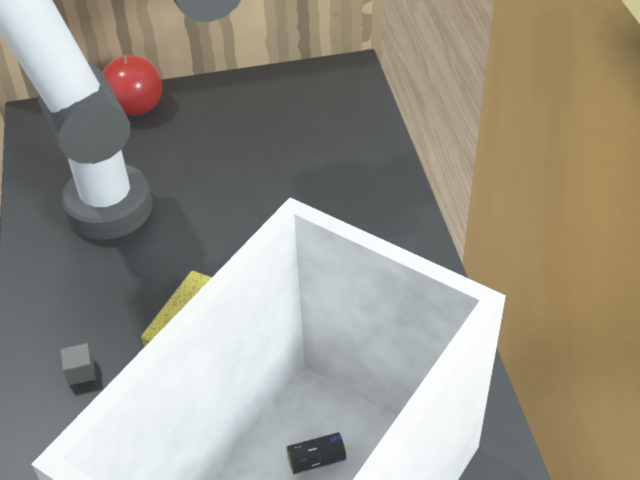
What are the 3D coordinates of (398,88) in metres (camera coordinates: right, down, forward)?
(0.217, -0.419, 2.617)

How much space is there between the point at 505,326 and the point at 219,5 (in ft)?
2.59

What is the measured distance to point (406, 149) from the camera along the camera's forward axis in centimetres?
116.4

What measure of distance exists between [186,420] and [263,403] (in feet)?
0.44

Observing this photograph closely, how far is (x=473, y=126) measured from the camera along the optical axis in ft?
8.20

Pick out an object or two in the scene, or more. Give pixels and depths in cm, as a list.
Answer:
- block (78,364): 92.3 cm

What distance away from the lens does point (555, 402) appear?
4.394 feet

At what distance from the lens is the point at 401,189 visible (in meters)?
1.12

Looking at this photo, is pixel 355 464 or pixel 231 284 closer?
pixel 231 284

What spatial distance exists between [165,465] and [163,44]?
2.122ft

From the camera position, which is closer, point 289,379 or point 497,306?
point 497,306

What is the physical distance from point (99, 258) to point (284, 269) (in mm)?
325

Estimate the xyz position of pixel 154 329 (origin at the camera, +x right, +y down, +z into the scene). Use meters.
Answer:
(-0.166, 0.090, 0.947)

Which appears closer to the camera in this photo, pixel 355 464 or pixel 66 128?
pixel 355 464

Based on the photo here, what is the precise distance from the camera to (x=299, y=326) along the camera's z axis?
2.920ft

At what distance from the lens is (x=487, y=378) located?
786 mm

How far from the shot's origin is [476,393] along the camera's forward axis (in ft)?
2.53

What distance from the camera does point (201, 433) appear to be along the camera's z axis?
802mm
